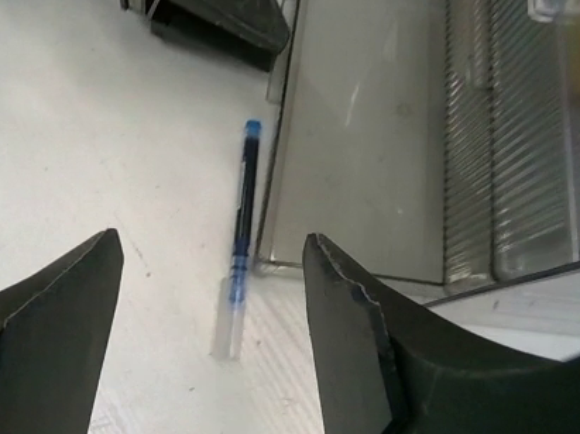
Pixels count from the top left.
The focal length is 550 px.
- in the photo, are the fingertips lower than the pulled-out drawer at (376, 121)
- Yes.
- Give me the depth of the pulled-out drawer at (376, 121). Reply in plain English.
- Looks like 35.0 cm.
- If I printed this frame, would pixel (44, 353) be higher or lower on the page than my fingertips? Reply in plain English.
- In the frame, pixel (44, 353) appears lower than the fingertips.
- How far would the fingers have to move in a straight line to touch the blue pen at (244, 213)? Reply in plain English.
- Around 17.5 cm, I'd say.
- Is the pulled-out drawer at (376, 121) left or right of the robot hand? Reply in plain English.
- Looks like right.
